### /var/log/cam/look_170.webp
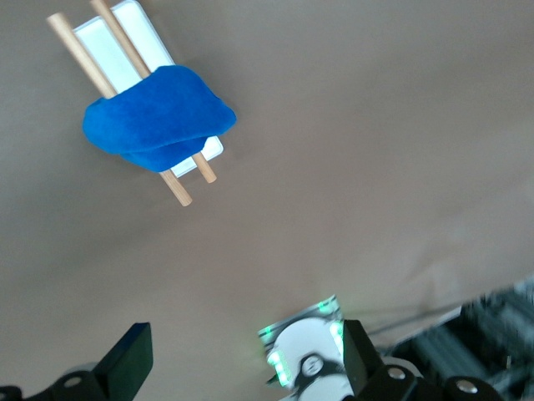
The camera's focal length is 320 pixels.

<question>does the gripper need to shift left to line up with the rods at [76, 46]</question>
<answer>yep</answer>
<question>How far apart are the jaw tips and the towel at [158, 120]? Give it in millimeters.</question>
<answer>about 281 millimeters</answer>
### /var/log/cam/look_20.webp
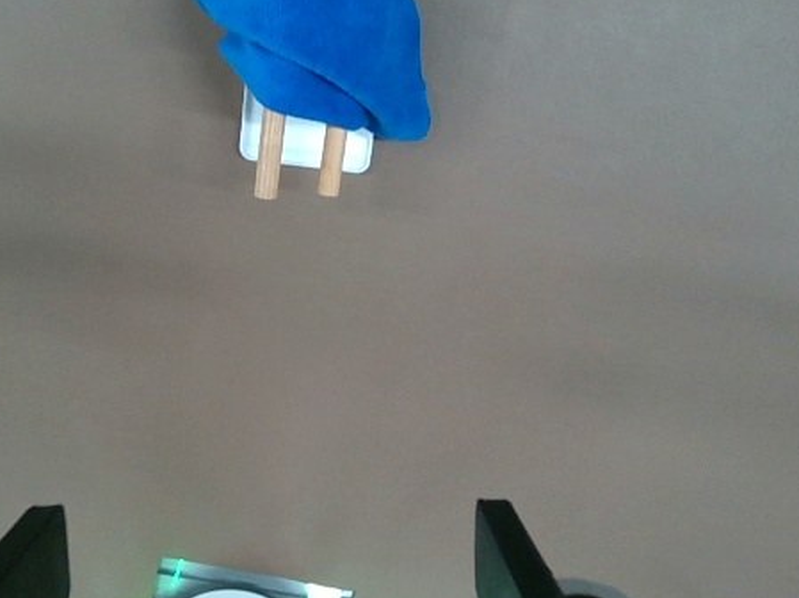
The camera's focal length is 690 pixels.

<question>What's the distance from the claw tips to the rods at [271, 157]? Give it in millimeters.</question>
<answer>about 293 millimeters</answer>
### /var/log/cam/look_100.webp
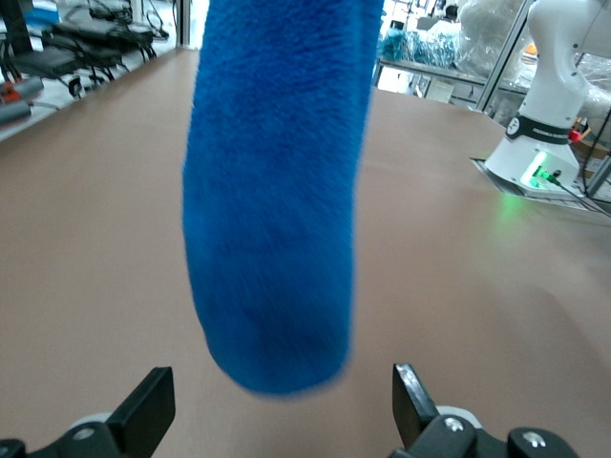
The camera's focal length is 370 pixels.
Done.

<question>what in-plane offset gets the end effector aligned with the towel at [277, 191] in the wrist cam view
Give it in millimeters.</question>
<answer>1 millimeter to the left and 80 millimeters up</answer>
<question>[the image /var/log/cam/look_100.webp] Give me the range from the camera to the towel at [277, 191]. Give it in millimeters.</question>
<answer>about 137 millimeters</answer>
